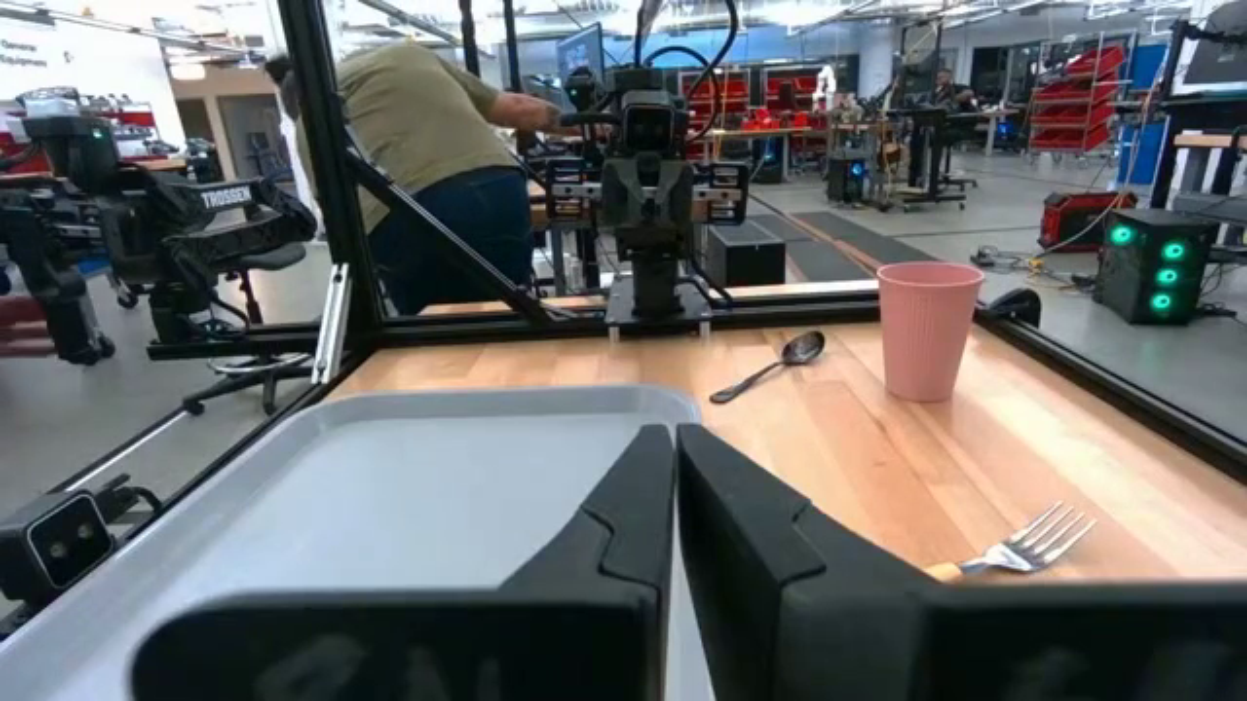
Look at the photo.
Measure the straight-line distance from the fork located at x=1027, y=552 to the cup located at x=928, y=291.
They're about 22.4 centimeters apart.

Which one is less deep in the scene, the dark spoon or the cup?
The nearer one is the cup.

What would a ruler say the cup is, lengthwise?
Looks like 12.3 centimeters.

